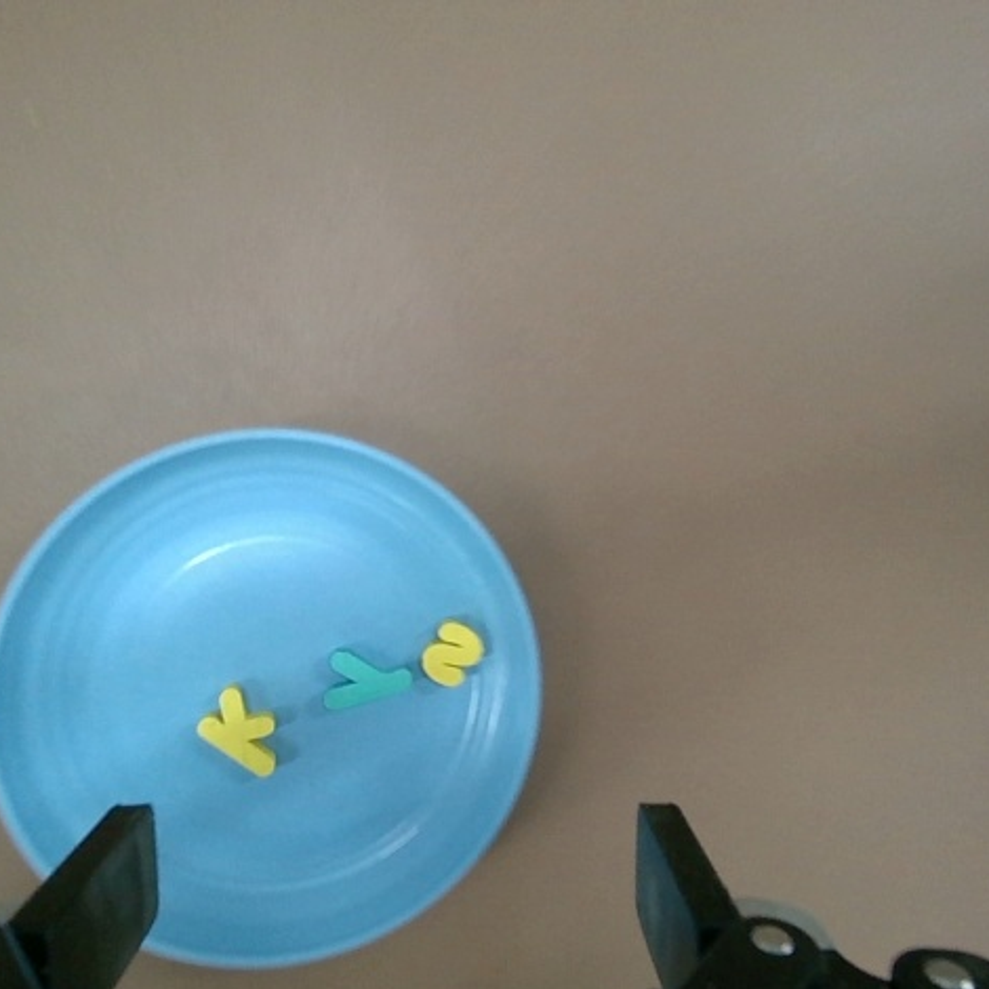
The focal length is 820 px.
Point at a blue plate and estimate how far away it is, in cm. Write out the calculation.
Position in the image: (240, 556)
Endpoints: (42, 537), (483, 851)
Apparent span = √((483 - 42)² + (851 - 537)²) = 541 px
Actual span ≈ 19.8 cm
Distance = focal length × actual span / apparent span = 820 × 19.8 / 541 = 30.0 cm
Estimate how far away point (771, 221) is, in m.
0.348
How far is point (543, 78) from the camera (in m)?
0.326
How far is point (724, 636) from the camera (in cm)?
35.4
